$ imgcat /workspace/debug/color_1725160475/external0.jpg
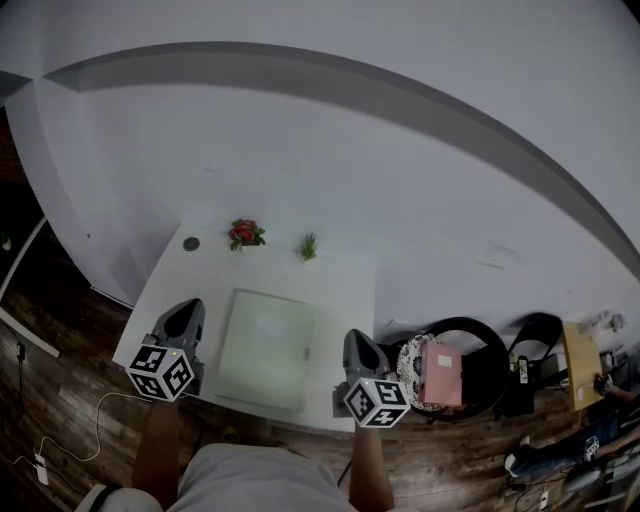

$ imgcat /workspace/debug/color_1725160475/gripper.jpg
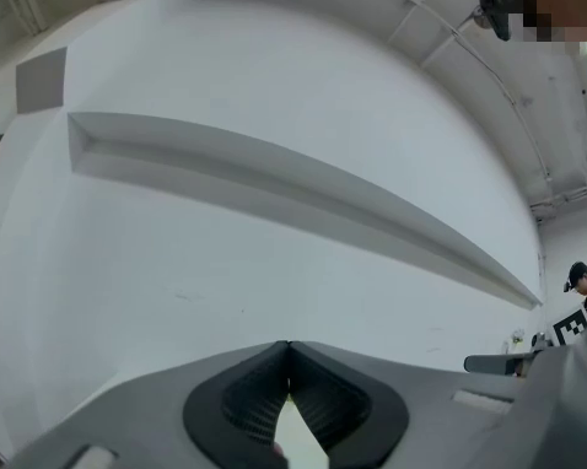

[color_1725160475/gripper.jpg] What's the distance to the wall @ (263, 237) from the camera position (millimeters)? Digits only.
594
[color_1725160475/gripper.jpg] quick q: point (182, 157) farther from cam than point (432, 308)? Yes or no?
No.
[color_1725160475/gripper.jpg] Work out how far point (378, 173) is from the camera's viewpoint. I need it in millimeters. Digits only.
579
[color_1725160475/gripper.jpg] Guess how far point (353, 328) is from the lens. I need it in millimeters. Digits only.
598
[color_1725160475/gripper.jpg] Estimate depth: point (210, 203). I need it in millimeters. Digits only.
572
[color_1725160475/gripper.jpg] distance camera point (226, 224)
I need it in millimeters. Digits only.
570
